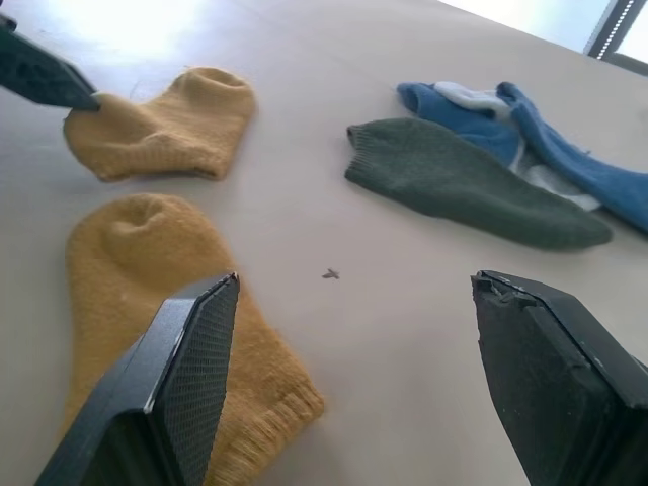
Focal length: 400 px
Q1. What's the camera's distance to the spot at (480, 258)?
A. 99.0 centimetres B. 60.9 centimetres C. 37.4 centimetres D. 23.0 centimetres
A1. D. 23.0 centimetres

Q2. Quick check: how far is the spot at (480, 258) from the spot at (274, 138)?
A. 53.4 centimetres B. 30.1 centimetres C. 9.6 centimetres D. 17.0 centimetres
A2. D. 17.0 centimetres

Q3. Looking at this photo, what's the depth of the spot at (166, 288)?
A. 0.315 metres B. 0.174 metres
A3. B. 0.174 metres

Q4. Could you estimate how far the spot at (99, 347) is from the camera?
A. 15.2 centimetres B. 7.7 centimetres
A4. A. 15.2 centimetres

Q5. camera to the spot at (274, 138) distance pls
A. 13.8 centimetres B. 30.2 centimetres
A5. B. 30.2 centimetres

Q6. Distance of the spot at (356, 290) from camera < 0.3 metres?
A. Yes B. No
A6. A. Yes

